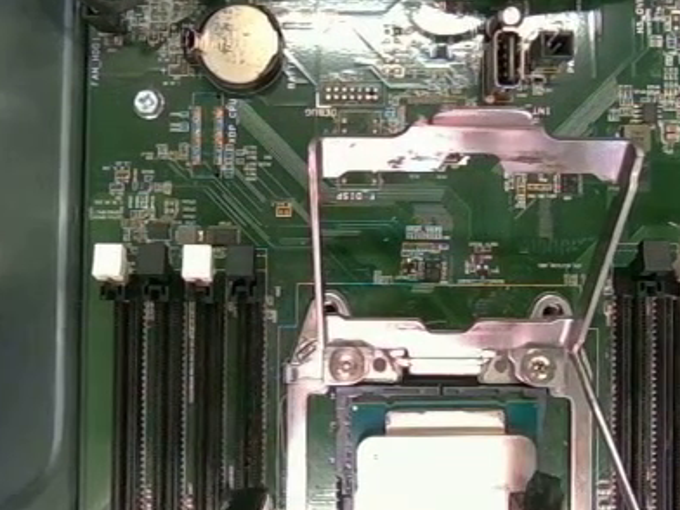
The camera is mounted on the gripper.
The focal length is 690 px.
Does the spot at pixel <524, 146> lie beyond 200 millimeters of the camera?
Nope.
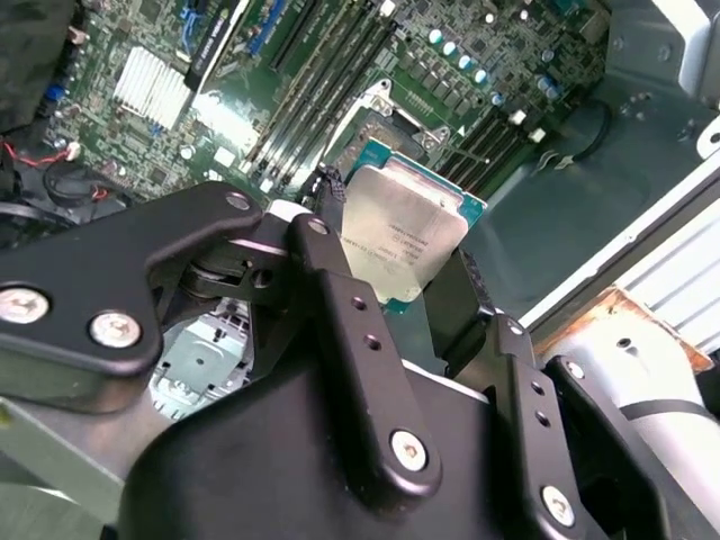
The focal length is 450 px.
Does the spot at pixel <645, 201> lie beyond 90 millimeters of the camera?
Yep.
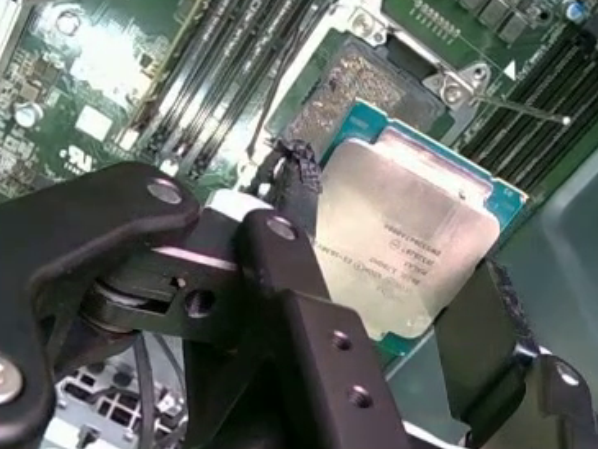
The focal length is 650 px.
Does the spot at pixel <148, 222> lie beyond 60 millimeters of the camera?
Yep.
